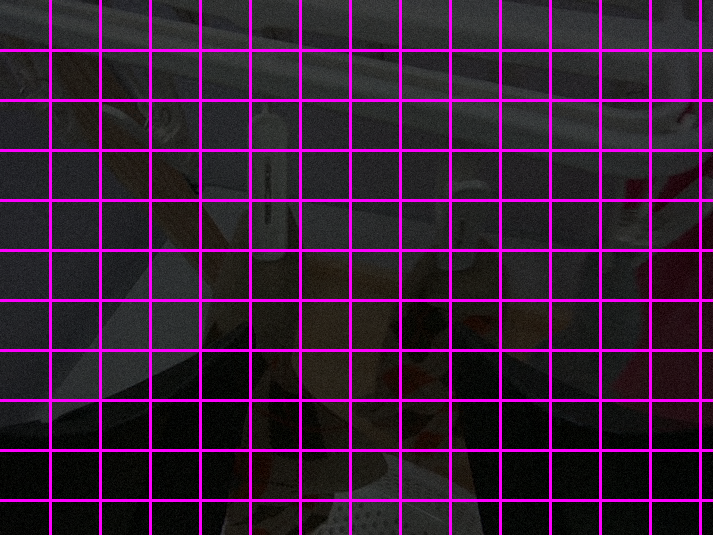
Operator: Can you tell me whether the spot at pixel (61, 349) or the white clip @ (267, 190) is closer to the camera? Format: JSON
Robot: {"estimate": "white clip @ (267, 190)"}
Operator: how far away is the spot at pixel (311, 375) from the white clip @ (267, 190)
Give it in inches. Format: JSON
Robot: {"estimate_in": 18}
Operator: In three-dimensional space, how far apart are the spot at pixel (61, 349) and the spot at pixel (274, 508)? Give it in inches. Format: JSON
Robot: {"estimate_in": 25}
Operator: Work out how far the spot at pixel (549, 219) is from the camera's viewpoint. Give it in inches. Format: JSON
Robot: {"estimate_in": 25}
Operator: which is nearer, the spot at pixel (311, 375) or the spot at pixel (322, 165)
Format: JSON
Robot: {"estimate": "spot at pixel (311, 375)"}
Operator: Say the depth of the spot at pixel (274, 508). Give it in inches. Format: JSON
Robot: {"estimate_in": 10}
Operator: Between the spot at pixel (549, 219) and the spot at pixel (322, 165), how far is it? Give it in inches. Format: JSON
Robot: {"estimate_in": 14}
